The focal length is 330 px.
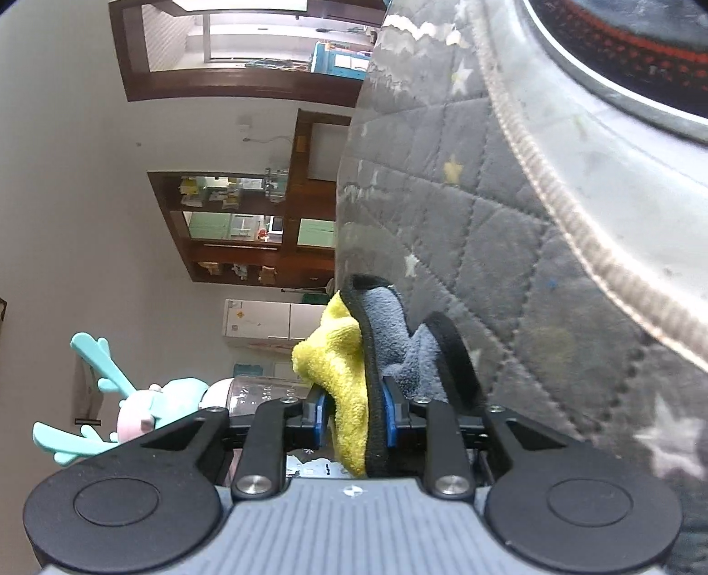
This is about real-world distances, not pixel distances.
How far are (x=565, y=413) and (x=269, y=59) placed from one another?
4151 millimetres

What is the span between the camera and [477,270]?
0.160m

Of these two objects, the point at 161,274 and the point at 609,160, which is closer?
the point at 609,160

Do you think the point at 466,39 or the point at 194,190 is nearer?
the point at 466,39

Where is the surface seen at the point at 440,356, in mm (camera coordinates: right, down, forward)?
(41, 32, 154)

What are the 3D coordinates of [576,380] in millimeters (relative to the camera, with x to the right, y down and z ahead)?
(73, 29, 90)

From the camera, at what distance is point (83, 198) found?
2212mm

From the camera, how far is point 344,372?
0.122 metres

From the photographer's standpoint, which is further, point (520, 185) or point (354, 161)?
point (354, 161)

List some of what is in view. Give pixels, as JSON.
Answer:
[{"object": "deer lid", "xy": [140, 412]}, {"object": "bottle", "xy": [244, 390]}]

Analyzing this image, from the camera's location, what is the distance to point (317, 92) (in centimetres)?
208.7

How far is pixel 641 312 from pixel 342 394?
3.94 inches

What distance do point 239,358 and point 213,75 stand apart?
11.472 ft

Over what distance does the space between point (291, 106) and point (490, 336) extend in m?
2.455

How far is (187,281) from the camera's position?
4.533 m

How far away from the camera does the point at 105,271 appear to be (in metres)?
2.766

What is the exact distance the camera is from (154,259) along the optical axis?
3886mm

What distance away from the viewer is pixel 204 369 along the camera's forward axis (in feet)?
13.425
